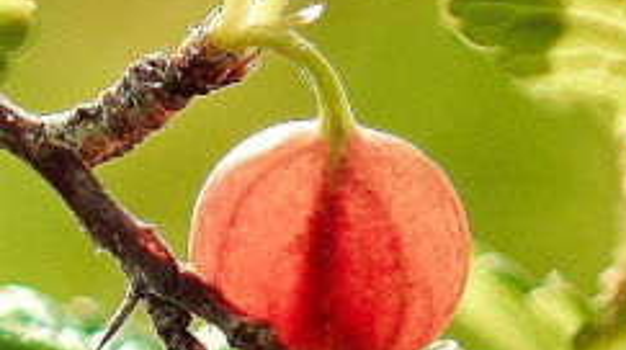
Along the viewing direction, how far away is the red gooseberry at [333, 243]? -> 17.7cm or so.
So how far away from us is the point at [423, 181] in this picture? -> About 17.9cm.
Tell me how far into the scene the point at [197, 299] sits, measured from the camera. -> Roughly 17.0cm.
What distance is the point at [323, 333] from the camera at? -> Maybe 17.8cm.
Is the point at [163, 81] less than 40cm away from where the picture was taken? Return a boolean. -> true
